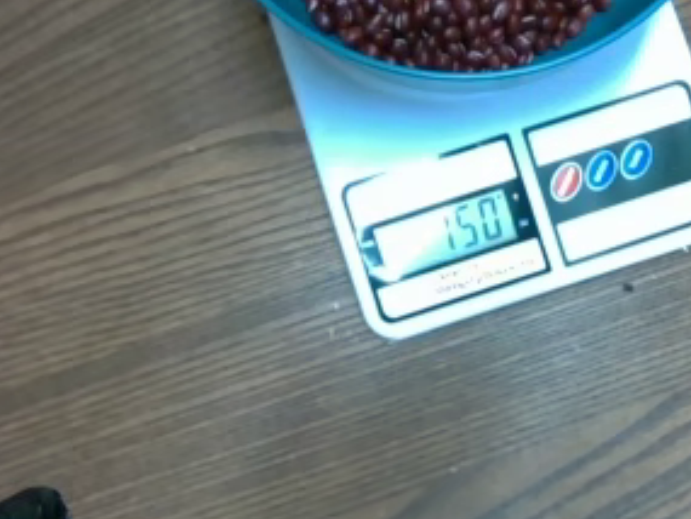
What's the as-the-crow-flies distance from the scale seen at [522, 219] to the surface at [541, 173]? 1.9 centimetres
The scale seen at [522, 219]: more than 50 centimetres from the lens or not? no
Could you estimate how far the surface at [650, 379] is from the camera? 30.1 centimetres
